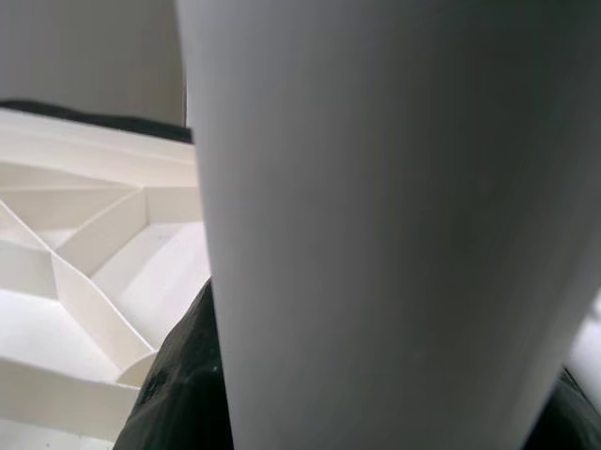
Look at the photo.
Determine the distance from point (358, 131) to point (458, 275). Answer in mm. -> 24 millimeters
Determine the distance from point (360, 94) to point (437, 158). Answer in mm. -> 13 millimeters
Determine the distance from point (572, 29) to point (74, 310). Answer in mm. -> 279 millimeters
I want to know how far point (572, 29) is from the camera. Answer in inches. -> 1.8 inches
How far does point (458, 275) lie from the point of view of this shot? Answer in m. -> 0.052 meters
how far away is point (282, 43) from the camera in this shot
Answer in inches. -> 1.9 inches
